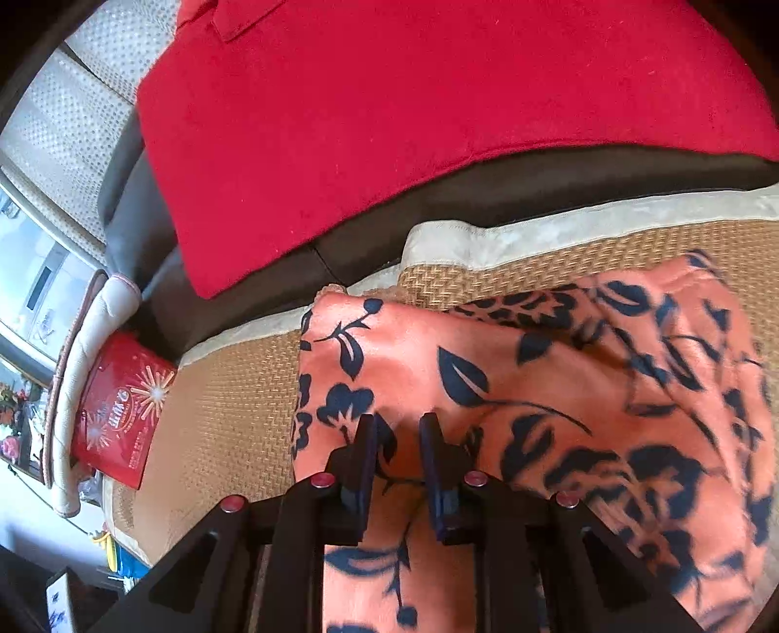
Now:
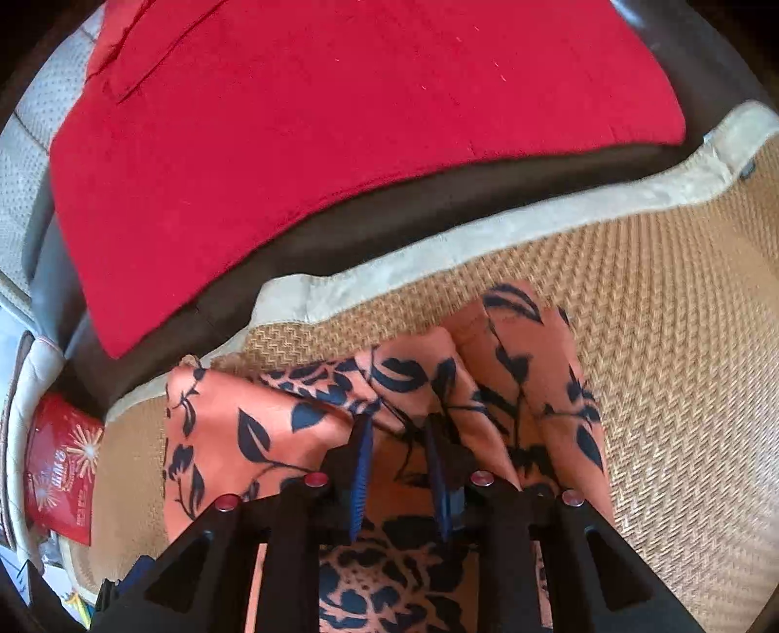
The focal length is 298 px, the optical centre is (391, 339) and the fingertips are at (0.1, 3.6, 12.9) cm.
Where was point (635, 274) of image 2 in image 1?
[759, 273]
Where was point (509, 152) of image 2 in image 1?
[661, 141]
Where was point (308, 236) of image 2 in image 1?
[461, 187]
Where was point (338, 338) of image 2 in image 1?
[512, 285]
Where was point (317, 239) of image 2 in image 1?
[470, 191]
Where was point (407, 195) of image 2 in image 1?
[568, 162]
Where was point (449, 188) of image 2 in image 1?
[607, 164]
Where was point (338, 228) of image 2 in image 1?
[493, 184]
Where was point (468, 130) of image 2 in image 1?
[626, 113]
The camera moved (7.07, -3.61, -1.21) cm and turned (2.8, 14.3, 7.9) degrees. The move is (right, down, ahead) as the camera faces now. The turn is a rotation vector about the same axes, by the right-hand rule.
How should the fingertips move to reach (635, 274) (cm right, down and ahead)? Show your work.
In image 1: (759, 273)
Lens distortion: too large to triangulate
Depth by eye ~ 16.4 cm
Right of the camera ~ 18.2 cm
Down from the camera ~ -4.9 cm
Offset = (right, down, depth) - fingertips = (18.2, -4.9, 16.4) - (0.1, 3.6, 12.9) = (18.1, -8.5, 3.5) cm
Would the fingertips close on that exact spot? no
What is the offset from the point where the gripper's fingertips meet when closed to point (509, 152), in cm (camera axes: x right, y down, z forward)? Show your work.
In image 1: (661, 141)
Lens distortion: too large to triangulate
Depth by eye ~ 22.7 cm
Right of the camera ~ 11.2 cm
Down from the camera ~ -17.8 cm
Offset = (right, down, depth) - fingertips = (11.2, -17.8, 22.7) - (0.1, 3.6, 12.9) = (11.1, -21.4, 9.8) cm
Would the fingertips close on that exact spot? no
